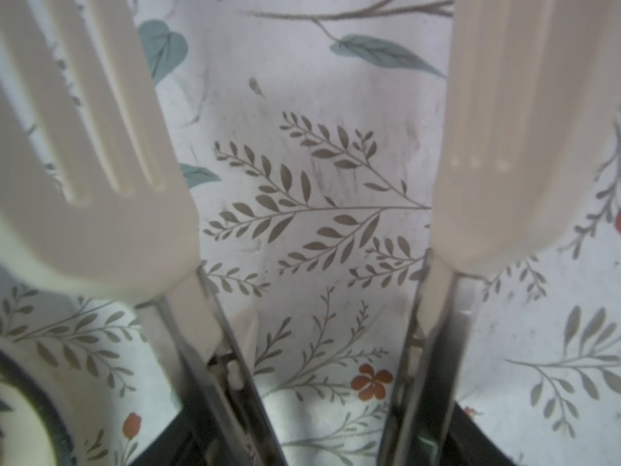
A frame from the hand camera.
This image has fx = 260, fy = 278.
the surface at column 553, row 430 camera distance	9.7 cm
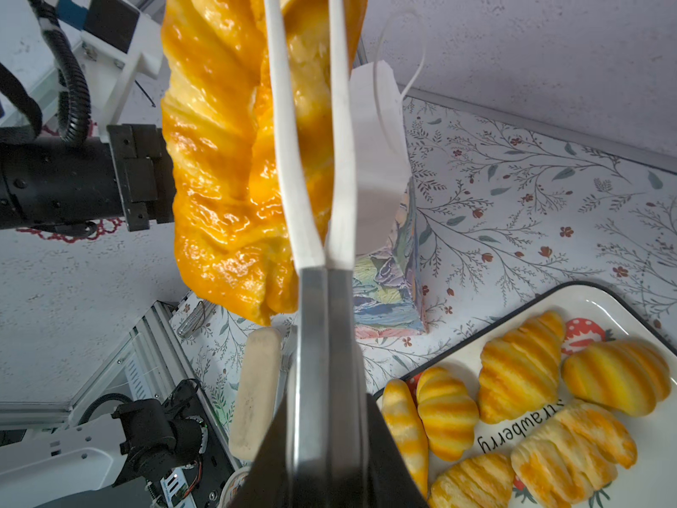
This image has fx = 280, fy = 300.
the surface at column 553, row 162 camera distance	46.4 cm
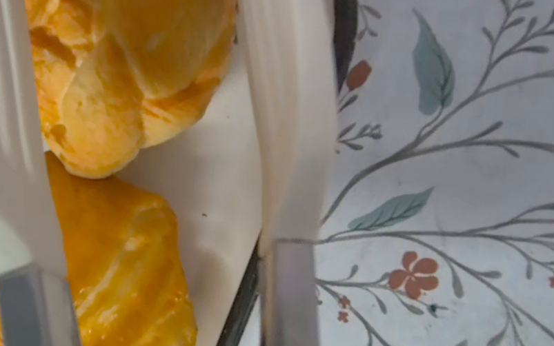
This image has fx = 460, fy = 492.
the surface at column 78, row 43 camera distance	13.5 cm
